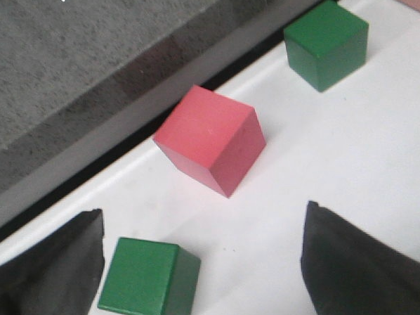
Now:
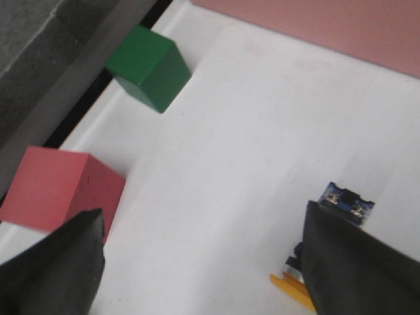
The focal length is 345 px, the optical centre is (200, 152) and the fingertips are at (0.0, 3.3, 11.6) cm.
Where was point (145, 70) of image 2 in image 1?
[328, 44]
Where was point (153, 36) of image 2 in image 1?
[345, 13]
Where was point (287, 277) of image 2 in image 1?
out of view
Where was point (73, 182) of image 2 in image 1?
[232, 129]
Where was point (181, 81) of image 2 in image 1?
[353, 67]
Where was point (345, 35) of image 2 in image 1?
out of view
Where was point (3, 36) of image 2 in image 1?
out of view
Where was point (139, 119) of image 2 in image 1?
[293, 92]
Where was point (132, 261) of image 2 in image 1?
[255, 221]
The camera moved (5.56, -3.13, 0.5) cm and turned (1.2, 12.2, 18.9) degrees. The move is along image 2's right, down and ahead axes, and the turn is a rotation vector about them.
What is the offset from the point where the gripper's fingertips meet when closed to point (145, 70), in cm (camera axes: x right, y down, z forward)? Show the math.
Same point in image 1: (328, 44)
Lens distortion: small
Corrected for the turn = (328, 44) rotated by (-1.2, -12.2, -18.9) degrees = (212, 34)
Disparity in x = 212 - 145 = 67 px
Pixels from centre = 212 - 200 = 12 px
Depth = (focal length · move right - pixels from centre · move ahead) / disparity = (345 · 5.56 - 12 · 0.5) / 67 = (1918.2 - 6) / 67 = 1912.2 / 67 = 28.5 cm
Right of the camera = (x - centre x) · depth / focal length = (145 - 200) · 28.5 / 345 = -4.5 cm
Down from the camera = (y - centre y) · depth / focal length = (70 - 152) · 28.5 / 345 = -6.8 cm
From the fingertips = (right, down, depth) - fingertips = (-4.5, -6.8, 28.5) - (0.0, 3.3, 11.6) = (-4.5, -10.1, 16.9) cm
Would closing now pinch that exact spot? no
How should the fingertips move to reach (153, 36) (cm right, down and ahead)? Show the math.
Same point in image 1: (345, 13)
Lens distortion: small
Corrected for the turn = (345, 13) rotated by (-1.2, -12.2, -18.9) degrees = (218, 2)
Disparity in x = 218 - 153 = 65 px
Pixels from centre = 218 - 200 = 18 px
Depth = (focal length · move right - pixels from centre · move ahead) / disparity = (345 · 5.56 - 18 · 0.5) / 65 = (1918.2 - 9) / 65 = 1909.2 / 65 = 29.4 cm
Right of the camera = (x - centre x) · depth / focal length = (153 - 200) · 29.4 / 345 = -4.0 cm
Down from the camera = (y - centre y) · depth / focal length = (36 - 152) · 29.4 / 345 = -9.9 cm
From the fingertips = (right, down, depth) - fingertips = (-4.0, -9.9, 29.4) - (0.0, 3.3, 11.6) = (-4.0, -13.2, 17.8) cm
Would closing now pinch that exact spot? no
